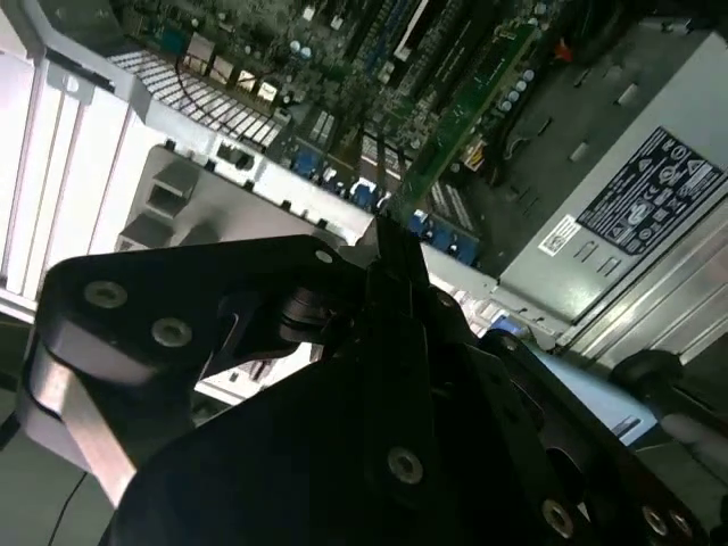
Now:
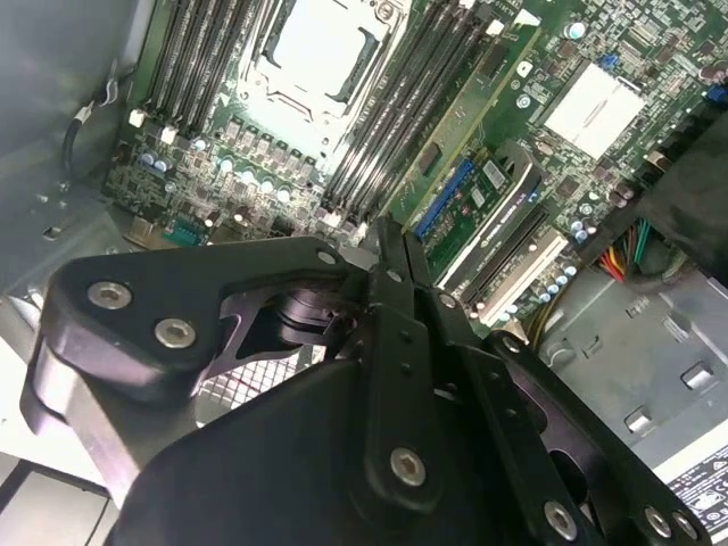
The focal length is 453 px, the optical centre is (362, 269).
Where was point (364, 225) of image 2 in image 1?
[336, 19]
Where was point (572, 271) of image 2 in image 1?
[530, 75]
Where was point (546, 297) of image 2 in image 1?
[507, 105]
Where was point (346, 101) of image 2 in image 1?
out of view
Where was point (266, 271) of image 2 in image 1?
on the gripper
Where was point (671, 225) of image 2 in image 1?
out of view
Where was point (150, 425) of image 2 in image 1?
on the gripper
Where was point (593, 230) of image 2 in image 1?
[546, 26]
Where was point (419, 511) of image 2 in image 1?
on the gripper
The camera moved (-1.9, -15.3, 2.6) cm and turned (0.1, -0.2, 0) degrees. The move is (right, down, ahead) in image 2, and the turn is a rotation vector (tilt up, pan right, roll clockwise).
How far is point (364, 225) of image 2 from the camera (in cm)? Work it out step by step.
Match in image 1: (336, 19)
Lens distortion: small
With the camera's turn undone = (336, 19) rotated by (-0.1, 0.2, 0) degrees = (338, 20)
Shift in y = 20 - 225 = -205 px
Pixels from centre = 20 - 269 = -249 px
Depth = (focal length × move down - pixels from centre × move ahead) / shift = (453 × (-15.3) - (-249) × 2.6) / (-205) = (-6930.9 - (-647.4)) / (-205) = -6283.5 / (-205) = 30.7 cm
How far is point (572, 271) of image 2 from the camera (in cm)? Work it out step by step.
Match in image 1: (530, 75)
Lens distortion: small
With the camera's turn undone = (530, 75) rotated by (-0.1, 0.2, 0) degrees = (532, 76)
Shift in y = 76 - 271 = -195 px
Pixels from centre = 76 - 269 = -193 px
Depth = (focal length × move down - pixels from centre × move ahead) / shift = (453 × (-15.3) - (-193) × 2.6) / (-195) = (-6930.9 - (-501.8)) / (-195) = -6429.1 / (-195) = 33.0 cm
